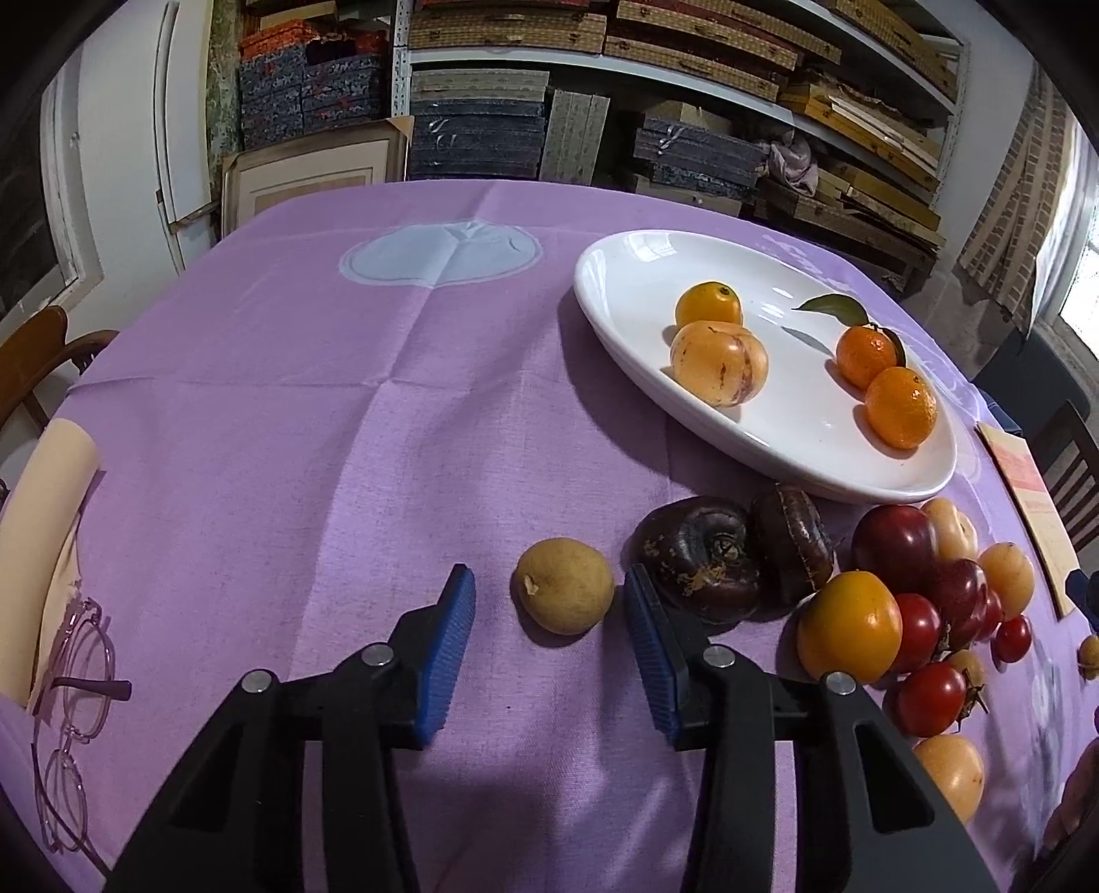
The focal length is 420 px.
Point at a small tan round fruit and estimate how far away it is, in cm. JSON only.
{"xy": [565, 584], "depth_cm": 10.9}
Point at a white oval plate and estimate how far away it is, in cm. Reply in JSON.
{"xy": [619, 289], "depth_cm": 23.3}
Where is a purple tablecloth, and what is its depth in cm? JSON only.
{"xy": [289, 426], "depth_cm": 16.2}
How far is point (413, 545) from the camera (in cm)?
13.4
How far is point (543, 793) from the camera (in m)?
0.089
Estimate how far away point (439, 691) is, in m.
0.076
